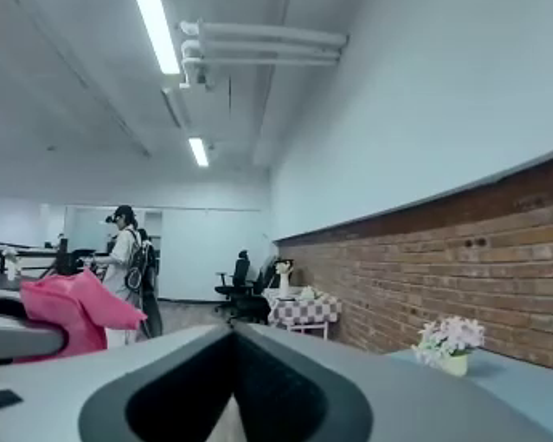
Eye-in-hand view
From this vantage point, how far off is the cloth at <80, 309> (centimetres)? ~15 cm.
hey which is further back, the spot at pixel <138, 42> or the spot at pixel <92, 204> The spot at pixel <92, 204>.
What's nearer the camera in this picture, the spot at pixel <355, 205> or the spot at pixel <311, 250>? The spot at pixel <355, 205>.
What's the depth to the spot at pixel <298, 204> (centimetres)? ~303 cm.
